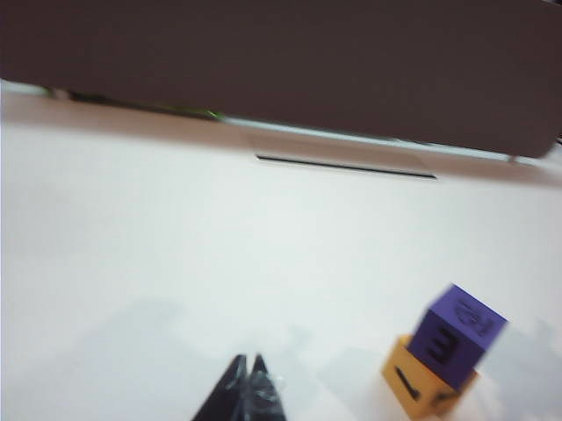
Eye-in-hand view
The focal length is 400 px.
The lateral correction needed for the purple number block is to the right.
The picture puts the purple number block at a depth of 31.0 cm.
